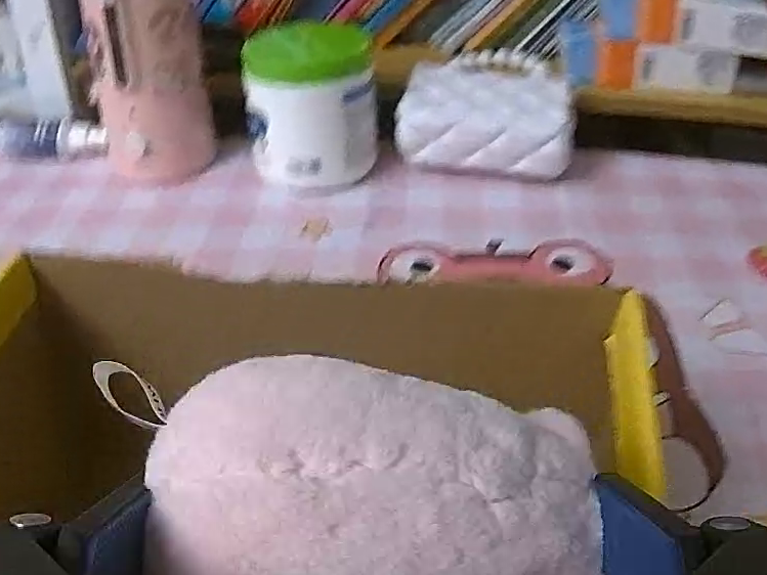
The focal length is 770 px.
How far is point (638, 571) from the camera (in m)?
0.106
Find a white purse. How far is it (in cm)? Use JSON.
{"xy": [493, 113], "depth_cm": 51.4}
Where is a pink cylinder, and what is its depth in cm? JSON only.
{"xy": [139, 15], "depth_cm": 47.9}
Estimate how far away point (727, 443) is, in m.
0.343
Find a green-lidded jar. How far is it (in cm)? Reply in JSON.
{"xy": [310, 85], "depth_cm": 48.7}
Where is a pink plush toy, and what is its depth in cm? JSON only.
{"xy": [355, 528], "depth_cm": 10.7}
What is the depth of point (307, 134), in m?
0.507
